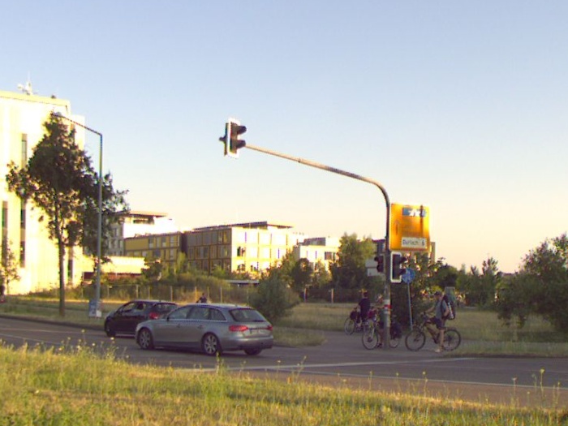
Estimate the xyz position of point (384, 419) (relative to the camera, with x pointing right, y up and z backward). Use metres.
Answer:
(0.99, -1.96, -7.81)

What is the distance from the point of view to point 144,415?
27.0ft

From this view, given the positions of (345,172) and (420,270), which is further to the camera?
(420,270)

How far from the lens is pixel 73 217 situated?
142ft

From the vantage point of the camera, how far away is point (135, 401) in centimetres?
914

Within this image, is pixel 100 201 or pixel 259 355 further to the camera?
pixel 100 201

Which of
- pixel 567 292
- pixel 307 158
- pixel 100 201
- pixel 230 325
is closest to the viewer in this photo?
pixel 230 325

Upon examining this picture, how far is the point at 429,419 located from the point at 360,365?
10.6 meters

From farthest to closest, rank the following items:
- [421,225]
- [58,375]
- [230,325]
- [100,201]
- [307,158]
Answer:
[100,201] > [421,225] > [307,158] > [230,325] > [58,375]

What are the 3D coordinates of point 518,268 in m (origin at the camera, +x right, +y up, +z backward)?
(9.23, -2.10, -31.50)

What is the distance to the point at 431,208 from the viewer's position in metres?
27.2

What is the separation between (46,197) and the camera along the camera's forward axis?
149 ft

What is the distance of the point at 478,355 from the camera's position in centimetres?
2274

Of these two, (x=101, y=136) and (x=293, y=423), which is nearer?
(x=293, y=423)

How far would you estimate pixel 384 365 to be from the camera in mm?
18580

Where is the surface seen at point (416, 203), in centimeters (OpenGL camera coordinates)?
(440, 29, -2677)

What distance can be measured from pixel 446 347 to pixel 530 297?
314 inches

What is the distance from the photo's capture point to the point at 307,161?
79.3ft

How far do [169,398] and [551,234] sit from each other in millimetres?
25457

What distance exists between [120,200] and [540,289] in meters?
23.5

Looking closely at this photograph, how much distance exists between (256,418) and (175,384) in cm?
272

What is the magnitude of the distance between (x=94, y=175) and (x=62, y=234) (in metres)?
4.29

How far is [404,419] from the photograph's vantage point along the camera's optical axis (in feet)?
25.1
